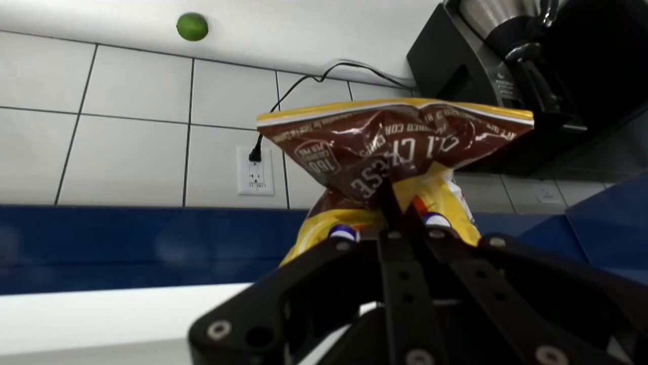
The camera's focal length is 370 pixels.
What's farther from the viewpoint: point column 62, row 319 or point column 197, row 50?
point column 197, row 50
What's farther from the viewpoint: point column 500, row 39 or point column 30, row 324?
point column 500, row 39
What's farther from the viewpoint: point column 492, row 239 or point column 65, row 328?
point column 65, row 328
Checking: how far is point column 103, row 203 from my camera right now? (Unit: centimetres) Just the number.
65.2
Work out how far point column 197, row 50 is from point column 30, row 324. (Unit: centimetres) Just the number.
67.7
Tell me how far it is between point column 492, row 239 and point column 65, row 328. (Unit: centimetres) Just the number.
44.0
